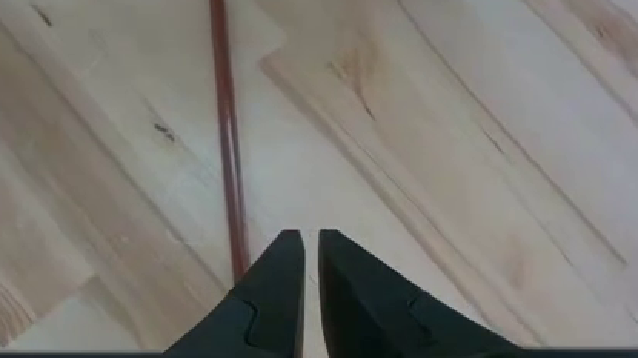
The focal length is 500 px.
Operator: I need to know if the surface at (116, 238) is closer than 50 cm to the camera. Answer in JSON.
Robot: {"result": true}
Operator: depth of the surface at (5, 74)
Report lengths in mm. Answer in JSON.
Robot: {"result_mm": 198}
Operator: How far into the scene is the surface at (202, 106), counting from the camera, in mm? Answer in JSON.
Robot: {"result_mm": 216}
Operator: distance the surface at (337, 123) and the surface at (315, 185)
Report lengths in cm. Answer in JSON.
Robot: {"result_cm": 3.1}
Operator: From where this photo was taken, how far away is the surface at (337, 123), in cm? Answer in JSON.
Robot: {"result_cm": 23.0}
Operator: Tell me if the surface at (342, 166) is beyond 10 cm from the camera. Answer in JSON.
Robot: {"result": true}
